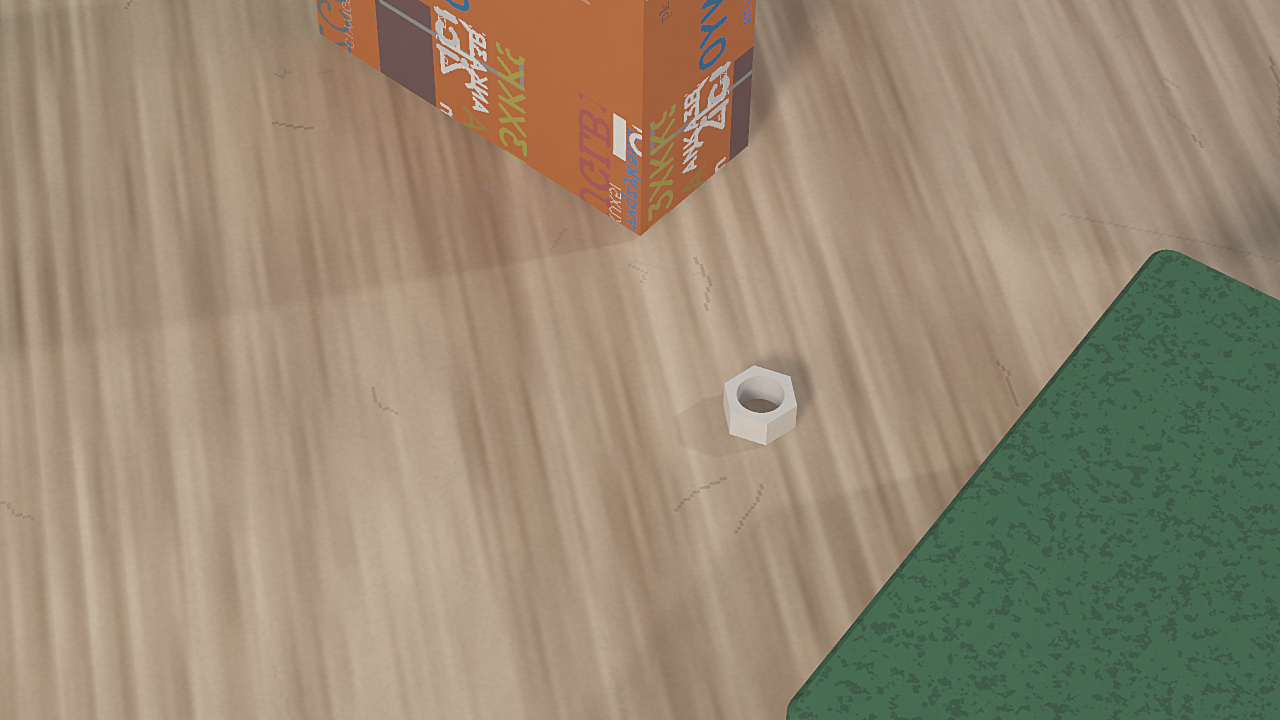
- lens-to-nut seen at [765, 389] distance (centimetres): 41.2
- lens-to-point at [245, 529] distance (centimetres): 39.7
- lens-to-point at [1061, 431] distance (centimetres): 36.0
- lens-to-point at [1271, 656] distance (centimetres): 33.7
